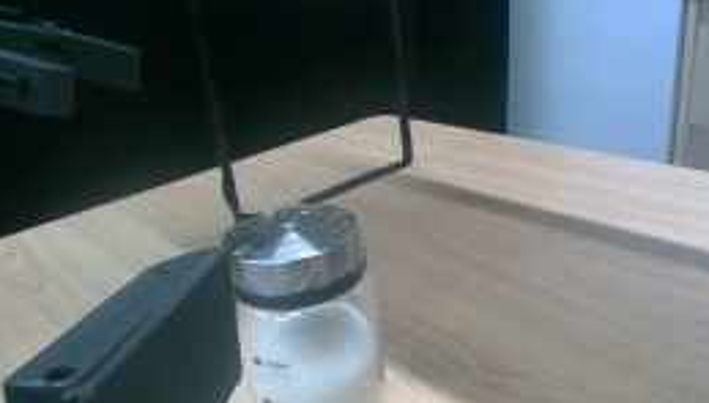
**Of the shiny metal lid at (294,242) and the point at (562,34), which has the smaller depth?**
the shiny metal lid at (294,242)

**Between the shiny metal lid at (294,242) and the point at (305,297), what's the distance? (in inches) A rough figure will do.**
My estimate is 1in.

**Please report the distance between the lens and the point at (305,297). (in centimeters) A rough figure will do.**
The depth is 29cm.

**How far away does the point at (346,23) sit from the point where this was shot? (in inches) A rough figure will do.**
The camera is 45in from the point at (346,23).

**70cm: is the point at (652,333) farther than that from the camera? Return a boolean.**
false

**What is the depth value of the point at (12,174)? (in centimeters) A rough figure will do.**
Close to 86cm.

